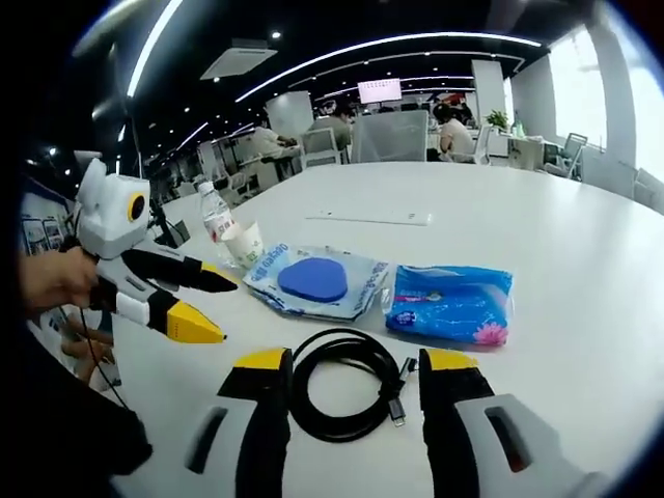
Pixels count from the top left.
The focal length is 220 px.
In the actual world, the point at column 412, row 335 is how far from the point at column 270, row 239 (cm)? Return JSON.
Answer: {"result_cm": 39.0}
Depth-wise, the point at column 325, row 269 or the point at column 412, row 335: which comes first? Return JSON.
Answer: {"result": "point at column 412, row 335"}
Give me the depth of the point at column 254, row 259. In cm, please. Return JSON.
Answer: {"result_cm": 36.5}
